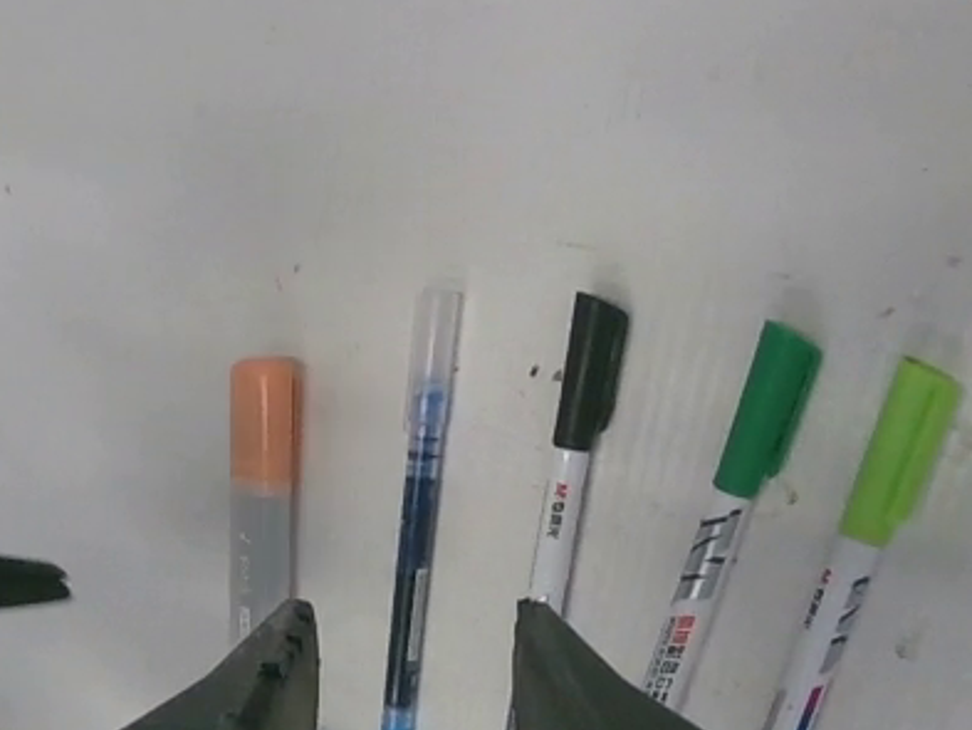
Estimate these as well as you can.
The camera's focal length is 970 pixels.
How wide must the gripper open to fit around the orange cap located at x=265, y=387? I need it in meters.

0.023

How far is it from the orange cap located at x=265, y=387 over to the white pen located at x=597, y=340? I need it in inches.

4.7

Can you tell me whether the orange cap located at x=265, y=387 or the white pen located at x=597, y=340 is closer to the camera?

white pen

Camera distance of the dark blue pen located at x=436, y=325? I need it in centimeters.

28.8

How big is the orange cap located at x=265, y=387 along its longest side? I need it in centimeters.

4.2

